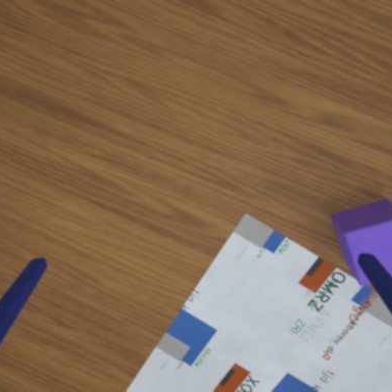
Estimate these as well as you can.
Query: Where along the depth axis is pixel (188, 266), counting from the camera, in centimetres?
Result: about 24.4 centimetres
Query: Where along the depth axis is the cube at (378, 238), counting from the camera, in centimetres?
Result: about 18.5 centimetres
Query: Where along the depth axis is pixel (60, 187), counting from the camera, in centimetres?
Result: about 24.3 centimetres
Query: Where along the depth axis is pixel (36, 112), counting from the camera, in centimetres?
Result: about 23.2 centimetres
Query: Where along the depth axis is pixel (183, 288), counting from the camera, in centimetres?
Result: about 25.0 centimetres
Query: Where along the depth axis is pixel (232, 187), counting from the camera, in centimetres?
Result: about 22.5 centimetres
